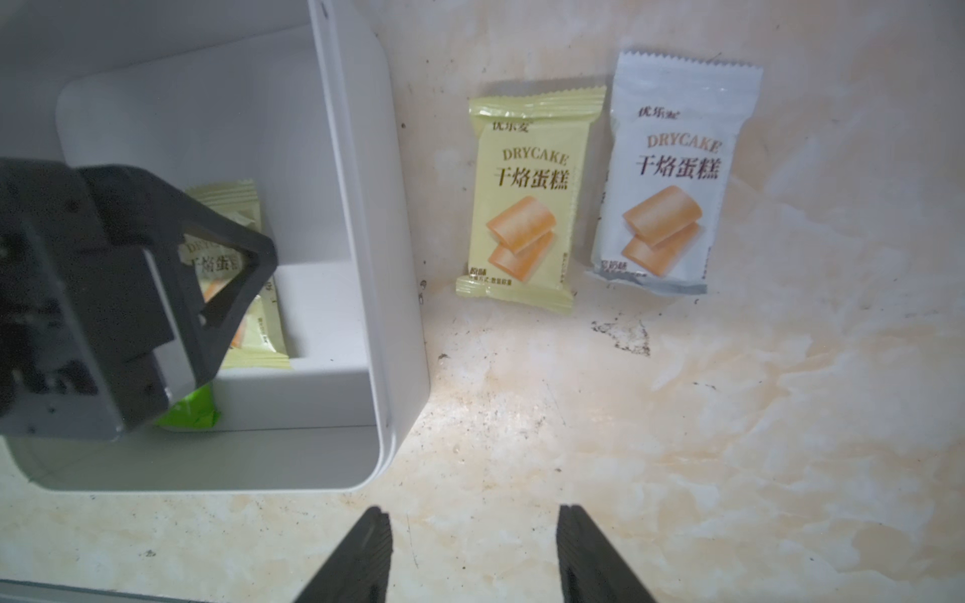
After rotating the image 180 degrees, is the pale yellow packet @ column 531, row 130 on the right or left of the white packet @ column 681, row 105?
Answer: right
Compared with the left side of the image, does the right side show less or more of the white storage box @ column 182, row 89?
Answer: less
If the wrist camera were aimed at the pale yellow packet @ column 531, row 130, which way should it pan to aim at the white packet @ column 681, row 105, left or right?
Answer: right
